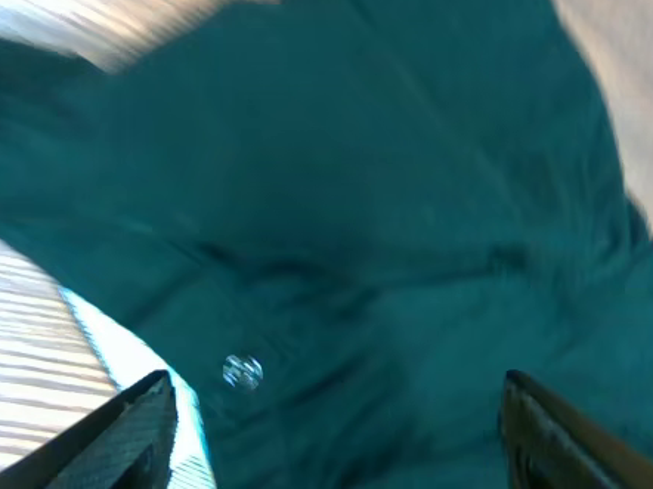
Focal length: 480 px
Need the left-right offset of the metal button at pixel (241, 368) wrt the fingertips.
4.7 centimetres left
What's the fingertip-to-target distance if the target is the black garment at pixel (319, 195)?
~14.8 centimetres
Tool tip moves 30 centimetres along its heading. Still short of the metal button at pixel (241, 368) afterwards? True or false?
false
